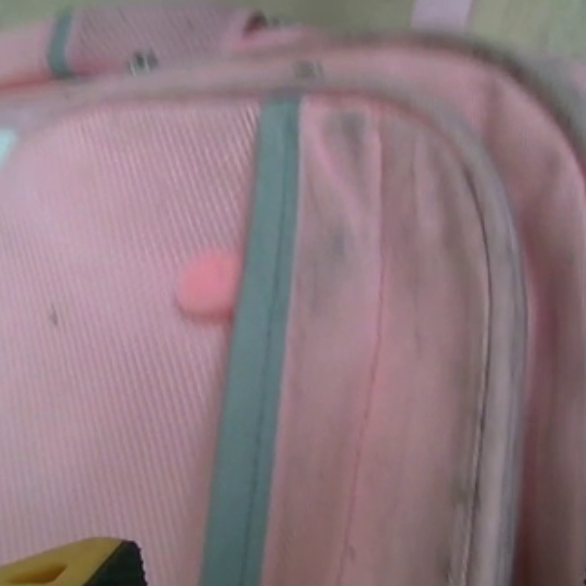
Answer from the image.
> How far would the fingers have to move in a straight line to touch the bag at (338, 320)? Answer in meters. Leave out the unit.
0.049
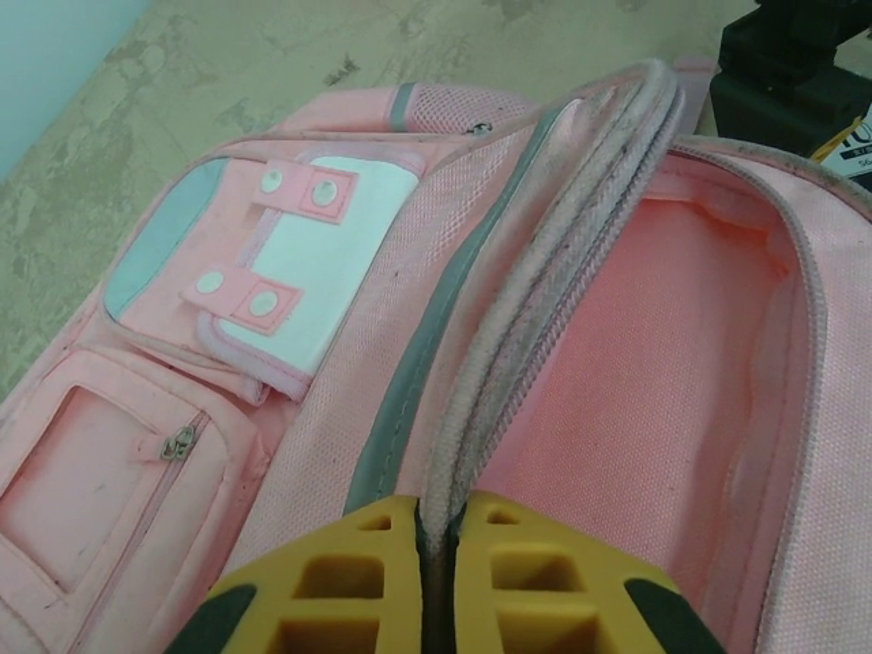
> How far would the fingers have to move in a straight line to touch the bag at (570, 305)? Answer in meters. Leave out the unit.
0.044
